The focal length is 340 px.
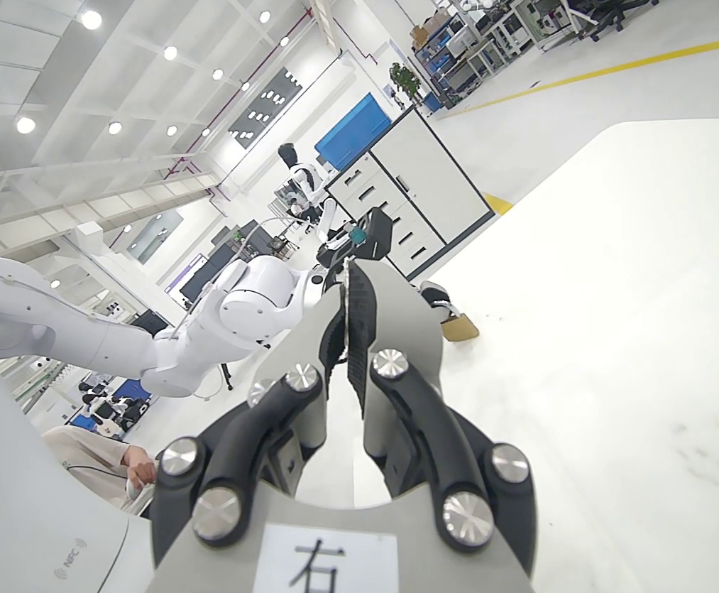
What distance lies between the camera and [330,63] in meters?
5.544

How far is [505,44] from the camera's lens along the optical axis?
4919 millimetres

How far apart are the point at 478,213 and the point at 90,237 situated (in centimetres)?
505.2

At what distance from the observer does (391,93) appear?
228.29 inches

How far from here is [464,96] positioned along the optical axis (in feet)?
18.381

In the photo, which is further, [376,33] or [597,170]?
[376,33]

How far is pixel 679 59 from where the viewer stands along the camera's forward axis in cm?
187.5

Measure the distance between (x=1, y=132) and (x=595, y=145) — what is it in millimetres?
4923

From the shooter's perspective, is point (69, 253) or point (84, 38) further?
point (69, 253)

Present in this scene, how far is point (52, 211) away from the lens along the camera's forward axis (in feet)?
13.935

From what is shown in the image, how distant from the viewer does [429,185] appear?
2.191 metres

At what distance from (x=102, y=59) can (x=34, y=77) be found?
2.459 ft

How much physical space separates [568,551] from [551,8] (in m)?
5.217

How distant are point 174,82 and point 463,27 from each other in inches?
171.60

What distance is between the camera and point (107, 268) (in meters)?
4.472

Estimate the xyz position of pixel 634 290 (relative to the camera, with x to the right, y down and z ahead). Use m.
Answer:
(0.250, -0.006, 0.322)

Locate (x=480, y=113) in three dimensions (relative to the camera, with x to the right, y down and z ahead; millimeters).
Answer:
(1607, -2411, 4473)

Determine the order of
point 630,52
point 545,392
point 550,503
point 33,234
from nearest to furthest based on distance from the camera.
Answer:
point 550,503
point 545,392
point 630,52
point 33,234

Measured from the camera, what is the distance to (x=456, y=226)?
2.320 metres

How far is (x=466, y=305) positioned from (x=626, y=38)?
11.873 feet

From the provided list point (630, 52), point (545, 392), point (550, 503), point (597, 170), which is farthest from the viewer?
point (630, 52)

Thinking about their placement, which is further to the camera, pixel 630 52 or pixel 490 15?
pixel 490 15

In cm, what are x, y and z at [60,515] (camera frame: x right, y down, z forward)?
(-30.1, 22.5, 30.2)
